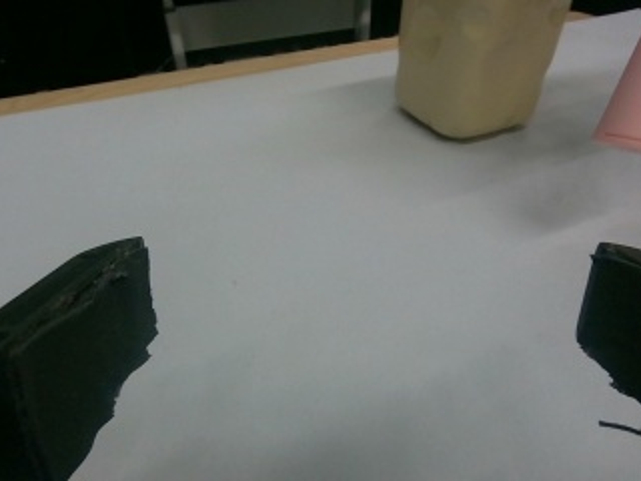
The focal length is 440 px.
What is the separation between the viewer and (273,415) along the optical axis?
154 mm

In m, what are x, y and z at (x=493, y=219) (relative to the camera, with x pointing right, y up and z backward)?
(0.095, 0.012, -0.236)

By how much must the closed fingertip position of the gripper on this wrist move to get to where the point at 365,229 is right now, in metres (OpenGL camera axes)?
(0.013, 0.013, -0.117)

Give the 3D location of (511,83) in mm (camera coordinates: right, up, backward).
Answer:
(123, 101, -276)

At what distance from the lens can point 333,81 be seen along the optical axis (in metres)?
0.384

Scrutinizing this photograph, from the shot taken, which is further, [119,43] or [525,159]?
[119,43]

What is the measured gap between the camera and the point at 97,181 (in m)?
0.268

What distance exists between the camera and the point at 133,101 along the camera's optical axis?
358 millimetres

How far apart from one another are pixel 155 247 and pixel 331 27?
70.88 inches

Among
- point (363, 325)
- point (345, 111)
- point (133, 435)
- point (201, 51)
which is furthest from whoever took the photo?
point (201, 51)

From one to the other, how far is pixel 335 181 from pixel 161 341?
0.454ft

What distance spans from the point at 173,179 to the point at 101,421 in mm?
215

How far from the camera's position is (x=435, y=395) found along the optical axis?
159mm

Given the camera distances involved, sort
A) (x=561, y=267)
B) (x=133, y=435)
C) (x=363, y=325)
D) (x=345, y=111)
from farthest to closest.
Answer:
1. (x=345, y=111)
2. (x=561, y=267)
3. (x=363, y=325)
4. (x=133, y=435)

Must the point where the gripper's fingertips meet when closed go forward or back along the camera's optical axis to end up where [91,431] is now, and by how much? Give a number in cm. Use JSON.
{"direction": "back", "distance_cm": 4.4}

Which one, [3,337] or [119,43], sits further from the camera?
[119,43]

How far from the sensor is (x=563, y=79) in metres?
0.384

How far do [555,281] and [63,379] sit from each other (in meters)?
0.202

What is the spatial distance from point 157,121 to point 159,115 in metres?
0.010

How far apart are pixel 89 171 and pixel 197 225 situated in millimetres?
97

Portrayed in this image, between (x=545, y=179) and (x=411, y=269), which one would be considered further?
(x=545, y=179)

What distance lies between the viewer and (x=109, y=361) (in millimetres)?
74

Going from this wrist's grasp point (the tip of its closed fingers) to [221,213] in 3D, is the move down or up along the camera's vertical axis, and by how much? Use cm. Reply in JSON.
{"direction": "up", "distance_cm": 2.3}

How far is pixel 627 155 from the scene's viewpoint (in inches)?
11.26

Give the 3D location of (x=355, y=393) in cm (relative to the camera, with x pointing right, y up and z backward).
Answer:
(1.3, -5.6, -16.0)

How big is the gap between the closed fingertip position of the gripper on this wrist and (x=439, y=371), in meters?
0.077

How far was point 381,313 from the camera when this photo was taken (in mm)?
188
